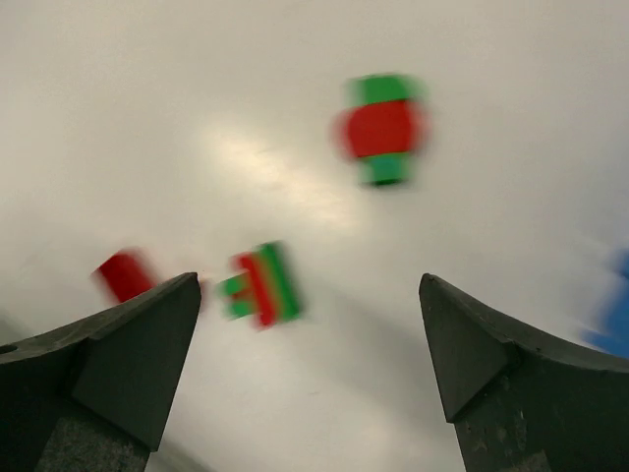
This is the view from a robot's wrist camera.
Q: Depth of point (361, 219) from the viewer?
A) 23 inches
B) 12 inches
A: B)
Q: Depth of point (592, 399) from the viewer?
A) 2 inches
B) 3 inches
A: A)
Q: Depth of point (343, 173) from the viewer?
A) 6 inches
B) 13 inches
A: B)
